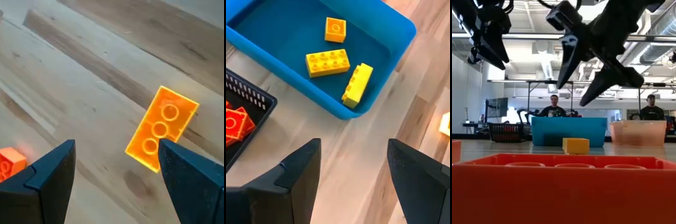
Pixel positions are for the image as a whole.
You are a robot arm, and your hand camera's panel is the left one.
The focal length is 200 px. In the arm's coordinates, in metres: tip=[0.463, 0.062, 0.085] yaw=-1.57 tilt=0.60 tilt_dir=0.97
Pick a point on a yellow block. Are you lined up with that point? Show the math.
Yellow block: at (162, 128)
Going straight down, the gripper lands at: (151, 133)
Error right in the image ≈ 0.007 m
Error up in the image ≈ 0.004 m
Image right, in the arm's axes = (cos(yaw), sin(yaw)) = (cos(-1.57), sin(-1.57)) = (0.001, -1.000)
Image up, in the arm's axes = (-sin(yaw), cos(yaw)) = (1.000, 0.001)
Move = error right * image right + error up * image up = 0.007 * (0.001, -1.000) + 0.004 * (1.000, 0.001) = (0.004, -0.007) m
Goal = tip + move = (0.463, 0.062) + (0.004, -0.007) = (0.467, 0.055) m
Distance to move = sqrt(0.004^2 + (-0.007)^2) = 0.008 m
Lined up (within 0.02 m)? 0.008 < 0.02, so yes
